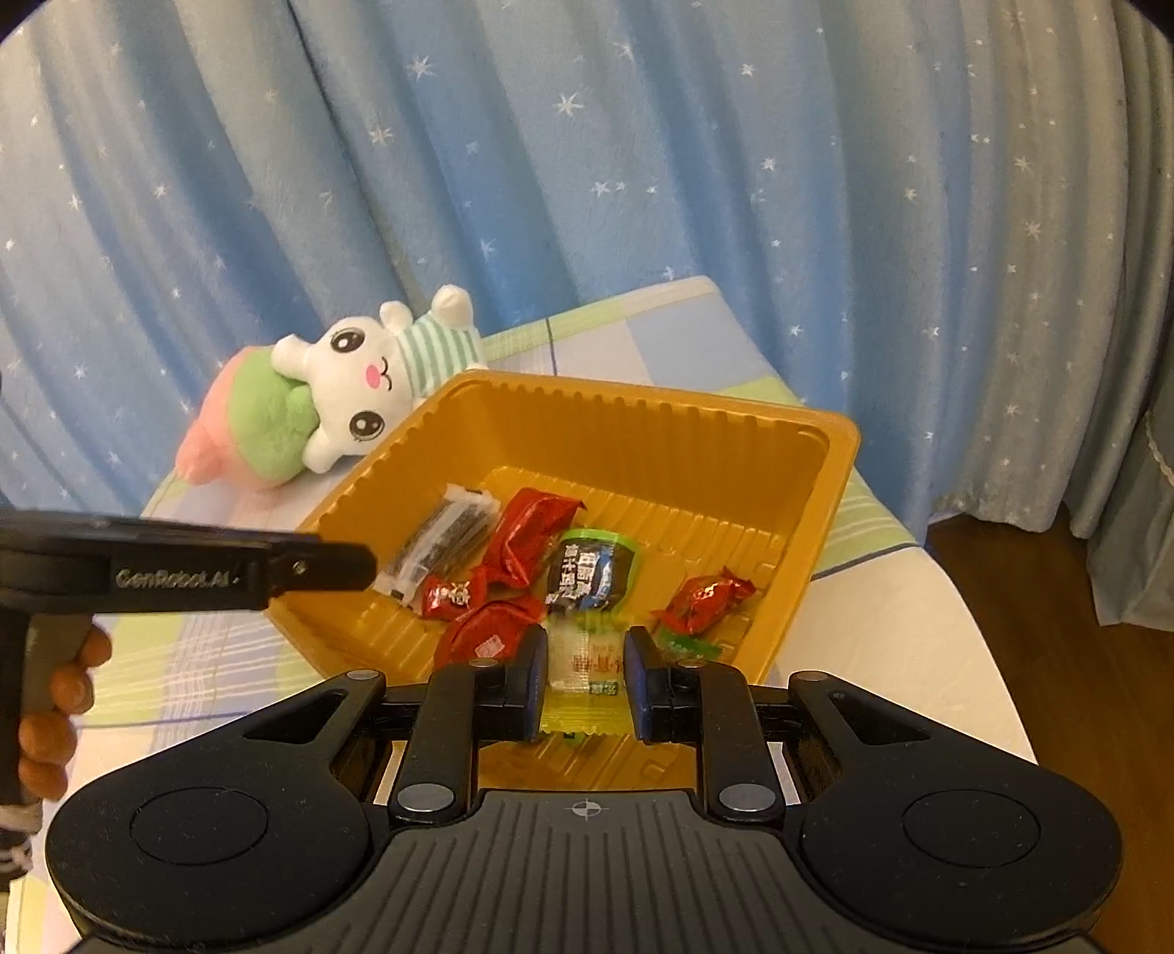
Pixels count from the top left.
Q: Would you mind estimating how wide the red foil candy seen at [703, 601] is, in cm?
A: Best guess: 2.4 centimetres.
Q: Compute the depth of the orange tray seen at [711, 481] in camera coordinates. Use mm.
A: It's about 287 millimetres away.
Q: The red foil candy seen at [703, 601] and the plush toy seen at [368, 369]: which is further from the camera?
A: The plush toy.
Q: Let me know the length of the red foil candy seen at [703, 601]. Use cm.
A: I make the red foil candy seen at [703, 601] about 4.0 centimetres.
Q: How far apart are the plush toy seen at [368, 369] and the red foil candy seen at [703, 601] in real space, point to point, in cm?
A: My estimate is 33.2 centimetres.
